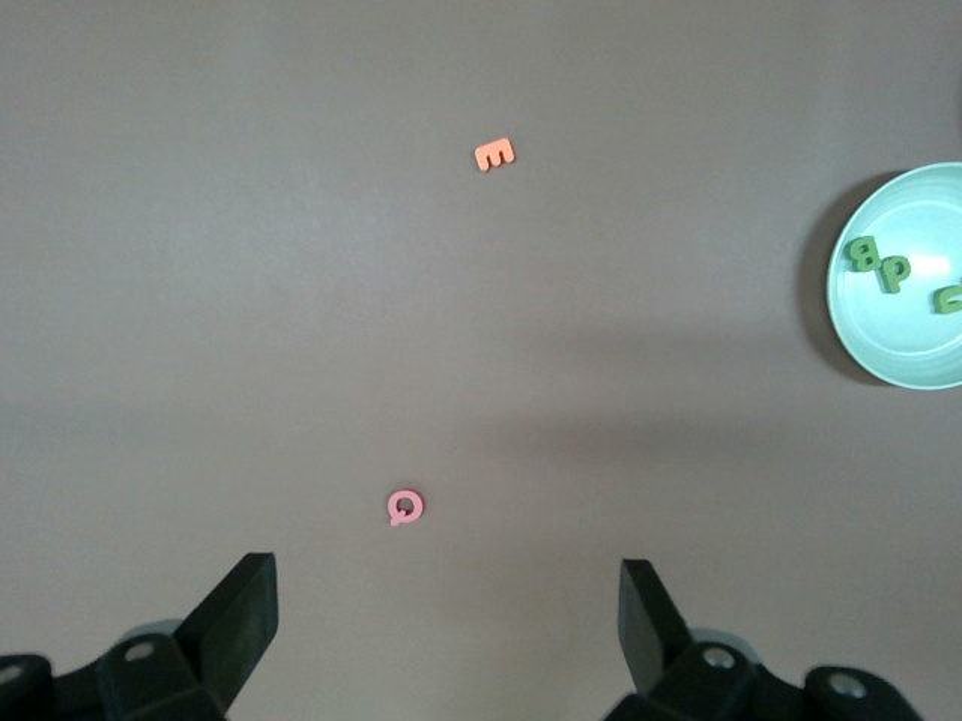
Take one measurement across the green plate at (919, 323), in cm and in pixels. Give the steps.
Actual span ≈ 18.1 cm
Edge pixels: (893, 179), (893, 385)
Span in the image = 385 - 179 = 206 px
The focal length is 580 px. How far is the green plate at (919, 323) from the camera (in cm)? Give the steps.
Distance = focal length * actual span / span in the image = 580 * 18.1 / 206 = 51.0 cm
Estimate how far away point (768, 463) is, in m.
0.556
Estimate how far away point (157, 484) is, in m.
0.552
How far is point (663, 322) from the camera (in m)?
0.536
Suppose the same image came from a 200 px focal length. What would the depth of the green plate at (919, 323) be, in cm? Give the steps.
Distance = focal length * actual span / span in the image = 200 * 18.1 / 206 = 17.6 cm
